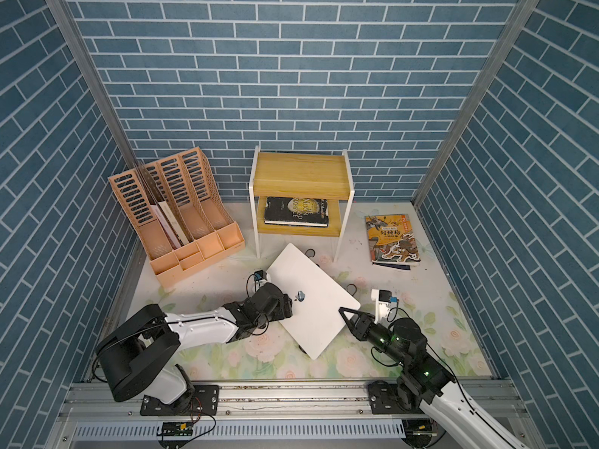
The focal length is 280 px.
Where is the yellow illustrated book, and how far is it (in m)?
(391, 238), 1.085 m
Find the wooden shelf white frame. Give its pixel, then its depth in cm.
(328, 176), 84.2 cm
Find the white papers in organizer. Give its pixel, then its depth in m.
(176, 236), 0.929 m
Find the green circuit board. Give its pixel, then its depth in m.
(166, 429), 0.731 m
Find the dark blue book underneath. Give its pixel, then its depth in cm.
(394, 265), 101.4 cm
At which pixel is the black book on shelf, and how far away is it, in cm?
(278, 211), 96.1 cm
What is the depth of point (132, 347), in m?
0.464
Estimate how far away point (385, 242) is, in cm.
107.8
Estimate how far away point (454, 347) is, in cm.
84.9
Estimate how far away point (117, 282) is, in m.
1.015
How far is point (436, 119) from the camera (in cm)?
97.7
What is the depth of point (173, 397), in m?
0.612
